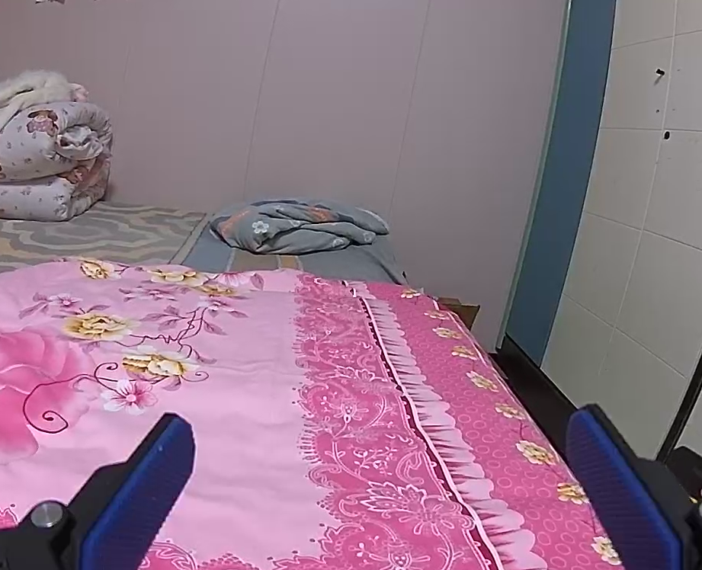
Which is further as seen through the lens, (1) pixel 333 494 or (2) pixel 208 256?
(2) pixel 208 256

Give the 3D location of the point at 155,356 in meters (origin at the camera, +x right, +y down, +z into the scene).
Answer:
(-0.249, 0.090, 0.556)

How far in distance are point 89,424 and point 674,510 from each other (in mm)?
483

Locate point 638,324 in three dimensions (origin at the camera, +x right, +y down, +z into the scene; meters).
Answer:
(0.834, 0.116, 1.177)

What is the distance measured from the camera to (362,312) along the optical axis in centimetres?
82.8

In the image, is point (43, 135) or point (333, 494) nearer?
point (333, 494)

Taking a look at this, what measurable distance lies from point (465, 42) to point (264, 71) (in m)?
0.826

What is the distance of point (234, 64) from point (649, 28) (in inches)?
60.74

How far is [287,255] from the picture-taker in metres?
1.375

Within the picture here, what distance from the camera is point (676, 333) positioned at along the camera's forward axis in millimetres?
1011

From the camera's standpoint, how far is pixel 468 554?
31.4 cm

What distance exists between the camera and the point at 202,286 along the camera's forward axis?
85.5cm

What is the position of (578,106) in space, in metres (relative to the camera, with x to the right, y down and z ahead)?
(0.890, -0.709, 1.594)

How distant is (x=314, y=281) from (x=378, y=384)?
45.3 cm

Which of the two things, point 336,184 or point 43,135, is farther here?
point 336,184

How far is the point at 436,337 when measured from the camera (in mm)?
786

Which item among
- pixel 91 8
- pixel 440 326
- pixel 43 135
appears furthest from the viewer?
pixel 91 8

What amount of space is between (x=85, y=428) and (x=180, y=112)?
1.630 meters

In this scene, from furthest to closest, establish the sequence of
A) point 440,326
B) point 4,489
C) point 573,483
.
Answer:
point 440,326 → point 573,483 → point 4,489

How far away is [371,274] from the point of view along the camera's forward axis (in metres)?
1.293

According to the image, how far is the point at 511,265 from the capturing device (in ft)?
6.573

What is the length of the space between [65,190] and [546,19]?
2.026 meters

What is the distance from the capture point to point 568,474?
467 millimetres
